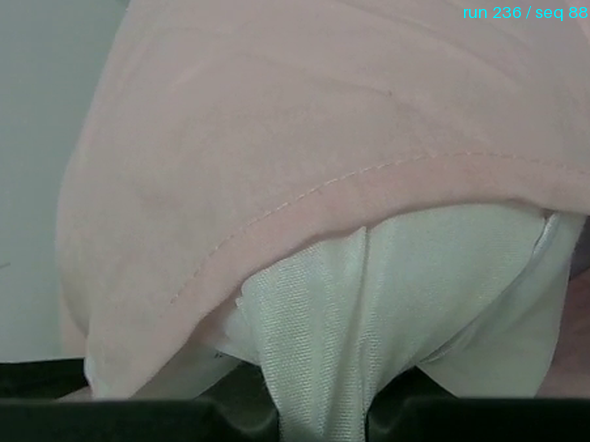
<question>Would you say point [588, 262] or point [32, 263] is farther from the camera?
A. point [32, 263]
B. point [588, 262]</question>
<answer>A</answer>
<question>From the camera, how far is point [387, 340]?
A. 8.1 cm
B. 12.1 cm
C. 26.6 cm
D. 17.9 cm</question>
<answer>A</answer>
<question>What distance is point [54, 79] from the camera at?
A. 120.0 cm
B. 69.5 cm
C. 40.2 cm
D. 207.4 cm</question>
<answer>B</answer>
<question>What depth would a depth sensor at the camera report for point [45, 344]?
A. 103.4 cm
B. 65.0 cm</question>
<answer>B</answer>
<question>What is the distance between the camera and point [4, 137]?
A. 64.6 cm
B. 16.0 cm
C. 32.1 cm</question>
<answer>A</answer>
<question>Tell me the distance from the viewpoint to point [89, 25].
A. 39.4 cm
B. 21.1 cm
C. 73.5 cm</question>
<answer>C</answer>
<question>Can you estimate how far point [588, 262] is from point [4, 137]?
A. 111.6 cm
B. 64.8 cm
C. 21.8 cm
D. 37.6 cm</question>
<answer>B</answer>
